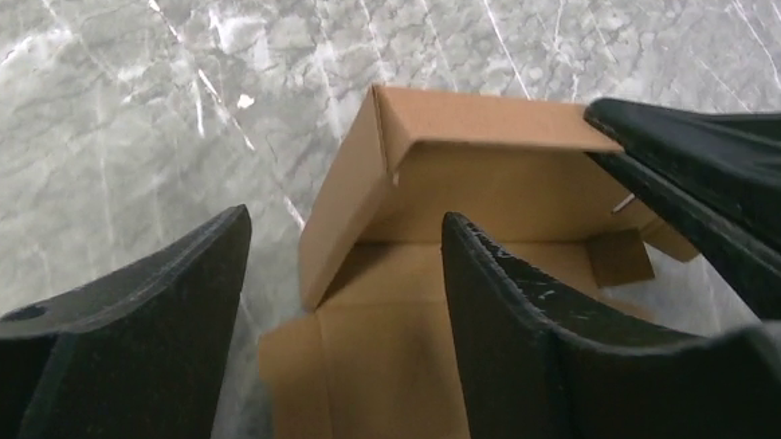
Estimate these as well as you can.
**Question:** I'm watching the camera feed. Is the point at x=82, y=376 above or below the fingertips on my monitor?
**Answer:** Below.

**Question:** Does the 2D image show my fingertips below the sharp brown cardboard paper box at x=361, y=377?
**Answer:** No.

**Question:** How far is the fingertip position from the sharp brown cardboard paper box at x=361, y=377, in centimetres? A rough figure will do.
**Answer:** 6 centimeters.

